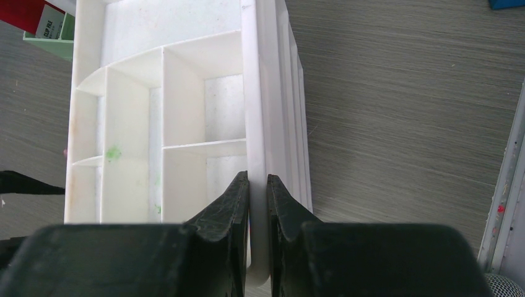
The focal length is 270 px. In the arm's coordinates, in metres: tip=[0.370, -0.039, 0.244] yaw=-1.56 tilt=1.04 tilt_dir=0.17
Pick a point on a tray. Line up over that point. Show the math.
Tray: at (257, 93)
Where the gripper would land: (303, 183)
Offset right in the picture ≈ 0.005 m, ignoring height (the point only appears left of the landing spot because of the viewpoint)
Offset up in the picture ≈ 0.041 m
Picture right, in the arm's axes = (cos(yaw), sin(yaw)) = (cos(-1.56), sin(-1.56)) = (0.011, -1.000)
Picture up, in the arm's axes = (-sin(yaw), cos(yaw)) = (1.000, 0.011)
Move = offset right × picture right + offset up × picture up = 0.005 × (0.011, -1.000) + 0.041 × (1.000, 0.011) = (0.041, -0.005) m
New position = tip + move = (0.370, -0.039) + (0.041, -0.005) = (0.411, -0.044) m
Distance to move = √(0.041² + (-0.005)²) = 0.041 m
Lined up before the move (within 0.02 m)? 0.041 ≥ 0.02, so no
